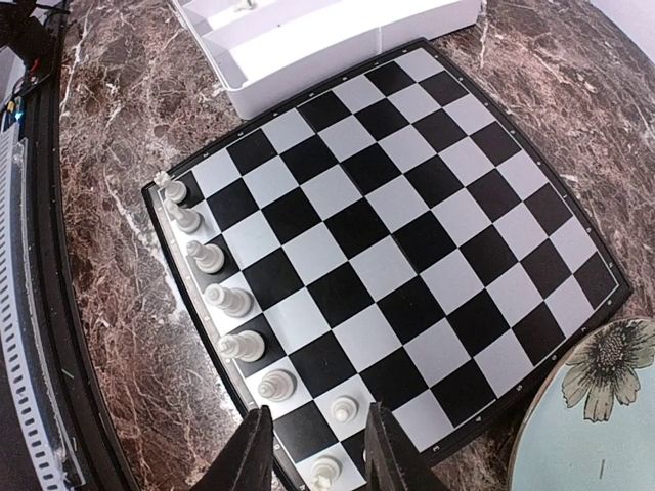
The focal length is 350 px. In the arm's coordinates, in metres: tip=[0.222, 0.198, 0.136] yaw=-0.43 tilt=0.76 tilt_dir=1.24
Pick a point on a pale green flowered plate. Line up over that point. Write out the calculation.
Pale green flowered plate: at (604, 409)
Where the gripper would land: (337, 388)
Gap right in the picture ≈ 0.195 m
Gap up in the picture ≈ -0.038 m
Picture right, in the arm's axes = (cos(yaw), sin(yaw)) = (cos(-0.43), sin(-0.43)) = (0.909, -0.417)
Picture up, in the arm's axes = (-sin(yaw), cos(yaw)) = (0.417, 0.909)
Move = gap right × picture right + gap up × picture up = 0.195 × (0.909, -0.417) + (-0.038) × (0.417, 0.909) = (0.161, -0.116) m
New position = tip + move = (0.222, 0.198) + (0.161, -0.116) = (0.383, 0.082) m
Distance to move = √(0.161² + (-0.116)²) = 0.198 m
Already lined up (within 0.02 m)? 0.198 ≥ 0.02, so no
